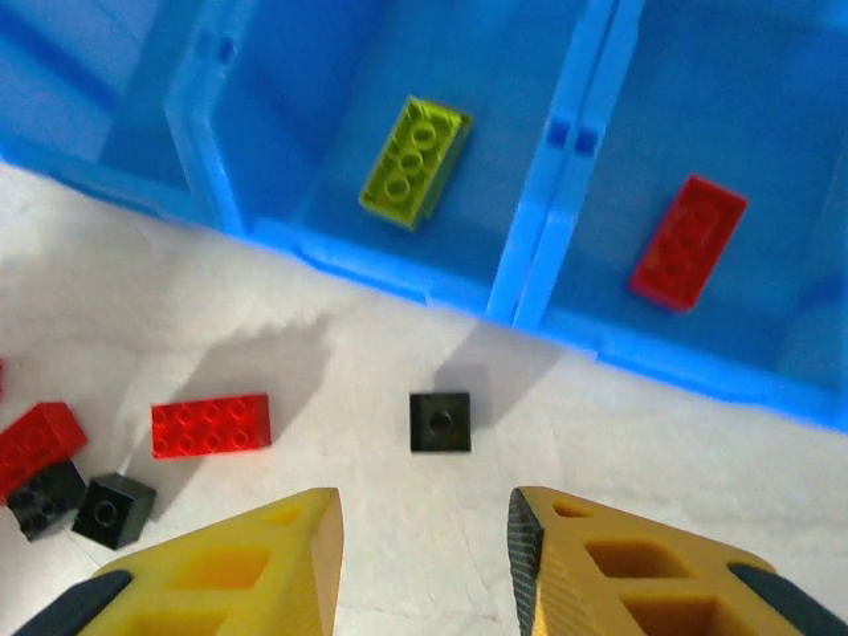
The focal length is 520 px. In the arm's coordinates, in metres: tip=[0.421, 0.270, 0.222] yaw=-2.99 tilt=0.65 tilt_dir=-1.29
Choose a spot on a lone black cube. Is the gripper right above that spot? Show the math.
Lone black cube: at (439, 422)
Going straight down, the gripper lands at: (460, 453)
Offset right in the image ≈ -0.011 m
Offset up in the image ≈ 0.016 m
Image right, in the arm's axes = (cos(yaw), sin(yaw)) = (cos(-2.99), sin(-2.99)) = (-0.989, -0.151)
Image up, in the arm's axes = (-sin(yaw), cos(yaw)) = (0.151, -0.989)
Move = offset right * image right + offset up * image up = -0.011 * (-0.989, -0.151) + 0.016 * (0.151, -0.989) = (0.013, -0.014) m
Target = tip + move = (0.421, 0.270) + (0.013, -0.014) = (0.434, 0.256) m
Distance to move = sqrt(0.013^2 + (-0.014)^2) = 0.019 m
Lined up (within 0.02 m)? 0.019 < 0.02, so yes
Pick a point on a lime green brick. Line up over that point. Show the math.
Lime green brick: at (415, 162)
Going straight down, the gripper lands at: (460, 453)
Offset right in the image ≈ -0.020 m
Offset up in the image ≈ 0.154 m
Image right, in the arm's axes = (cos(yaw), sin(yaw)) = (cos(-2.99), sin(-2.99)) = (-0.989, -0.151)
Image up, in the arm's axes = (-sin(yaw), cos(yaw)) = (0.151, -0.989)
Move = offset right * image right + offset up * image up = -0.020 * (-0.989, -0.151) + 0.154 * (0.151, -0.989) = (0.043, -0.149) m
Target = tip + move = (0.421, 0.270) + (0.043, -0.149) = (0.464, 0.121) m
Distance to move = sqrt(0.043^2 + (-0.149)^2) = 0.155 m
Lined up already (within 0.02 m)? 0.155 >= 0.02, so no
